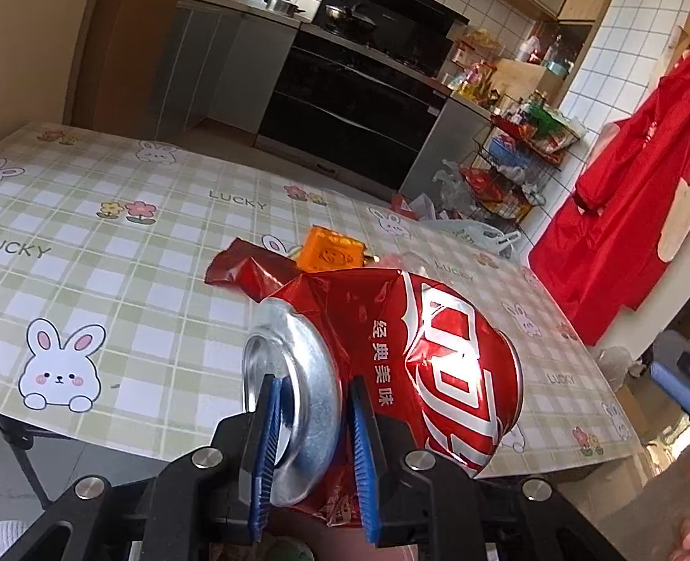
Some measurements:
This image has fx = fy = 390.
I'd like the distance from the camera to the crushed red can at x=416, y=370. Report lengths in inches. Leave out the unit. 4.9
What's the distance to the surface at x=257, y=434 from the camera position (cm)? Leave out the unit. 8.6
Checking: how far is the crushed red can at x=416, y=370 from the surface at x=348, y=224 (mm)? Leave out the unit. 566
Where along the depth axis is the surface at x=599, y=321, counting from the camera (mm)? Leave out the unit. 943
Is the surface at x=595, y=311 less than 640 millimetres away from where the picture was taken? No
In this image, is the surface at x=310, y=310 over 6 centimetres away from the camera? Yes
